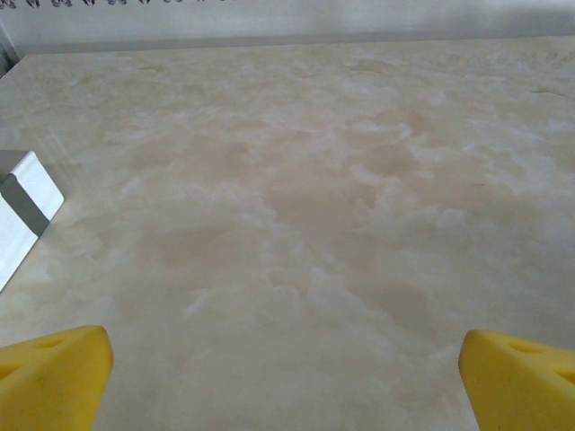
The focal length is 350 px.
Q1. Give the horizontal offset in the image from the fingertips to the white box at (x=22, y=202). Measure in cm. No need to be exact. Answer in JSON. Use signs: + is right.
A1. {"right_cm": -14}

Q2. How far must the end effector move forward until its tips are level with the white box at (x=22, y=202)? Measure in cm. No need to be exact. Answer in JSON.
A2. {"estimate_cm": 11}

